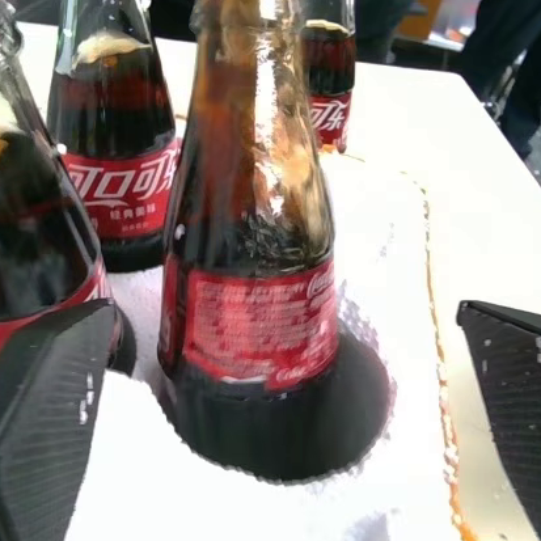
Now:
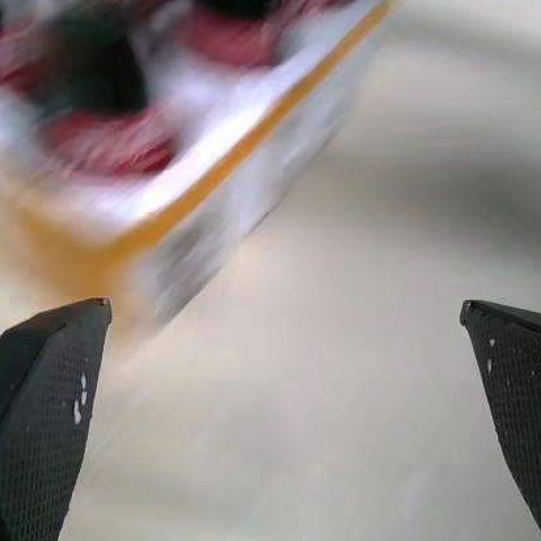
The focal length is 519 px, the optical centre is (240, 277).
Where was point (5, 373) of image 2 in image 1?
on the gripper
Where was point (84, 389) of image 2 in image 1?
on the gripper
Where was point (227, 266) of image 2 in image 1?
out of view
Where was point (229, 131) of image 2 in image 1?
out of view
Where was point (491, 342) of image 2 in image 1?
on the gripper
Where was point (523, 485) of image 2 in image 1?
on the gripper
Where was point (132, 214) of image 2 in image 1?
out of view
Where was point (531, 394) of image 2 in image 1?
on the gripper
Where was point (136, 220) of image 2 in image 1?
out of view
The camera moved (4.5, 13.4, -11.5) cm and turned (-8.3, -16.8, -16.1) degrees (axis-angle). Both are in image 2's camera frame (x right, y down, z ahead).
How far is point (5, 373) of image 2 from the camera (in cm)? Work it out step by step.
Same point in image 1: it moves with the camera, so can't triangulate
Depth ≈ 6.6 cm
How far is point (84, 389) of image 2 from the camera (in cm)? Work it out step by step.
Same point in image 1: it moves with the camera, so can't triangulate
Depth ≈ 8.6 cm
